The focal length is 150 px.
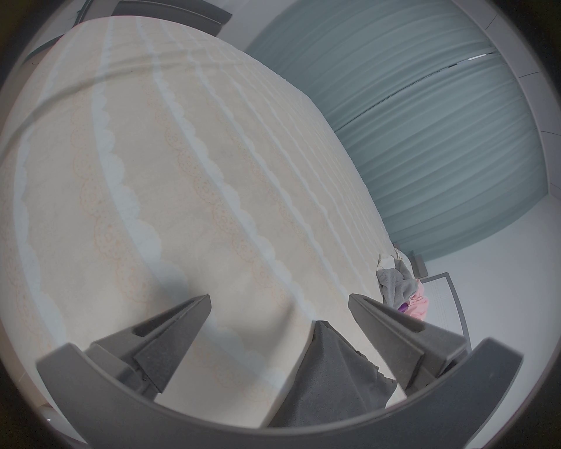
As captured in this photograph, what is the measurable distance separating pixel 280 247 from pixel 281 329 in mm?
78

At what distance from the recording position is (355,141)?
1.213 meters

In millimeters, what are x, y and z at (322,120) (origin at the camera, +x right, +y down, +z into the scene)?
(273, -678, 840)

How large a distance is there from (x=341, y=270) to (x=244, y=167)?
0.209 meters

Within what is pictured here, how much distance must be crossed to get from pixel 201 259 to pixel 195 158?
87 millimetres

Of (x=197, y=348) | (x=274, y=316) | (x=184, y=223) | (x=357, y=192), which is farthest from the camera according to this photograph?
(x=357, y=192)

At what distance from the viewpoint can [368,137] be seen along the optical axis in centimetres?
113.8

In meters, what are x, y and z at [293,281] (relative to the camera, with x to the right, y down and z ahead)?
(0.014, 0.058, 0.149)

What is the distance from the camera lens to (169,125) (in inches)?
4.09

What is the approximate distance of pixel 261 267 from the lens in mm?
128

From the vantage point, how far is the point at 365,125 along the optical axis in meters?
1.100

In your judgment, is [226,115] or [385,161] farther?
[385,161]

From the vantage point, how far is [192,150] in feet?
0.382

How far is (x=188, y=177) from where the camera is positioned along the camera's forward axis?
0.106m

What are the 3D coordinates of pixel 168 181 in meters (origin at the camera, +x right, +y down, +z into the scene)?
(-0.083, -0.032, 0.094)

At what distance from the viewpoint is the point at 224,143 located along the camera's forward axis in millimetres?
147

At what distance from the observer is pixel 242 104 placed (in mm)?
204

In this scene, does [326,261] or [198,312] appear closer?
[198,312]

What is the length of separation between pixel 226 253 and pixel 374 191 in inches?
62.33

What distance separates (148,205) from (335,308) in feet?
0.758

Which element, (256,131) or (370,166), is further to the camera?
(370,166)

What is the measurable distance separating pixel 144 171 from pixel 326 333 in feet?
0.717

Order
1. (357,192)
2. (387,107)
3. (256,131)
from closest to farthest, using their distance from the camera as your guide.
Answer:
(256,131), (357,192), (387,107)
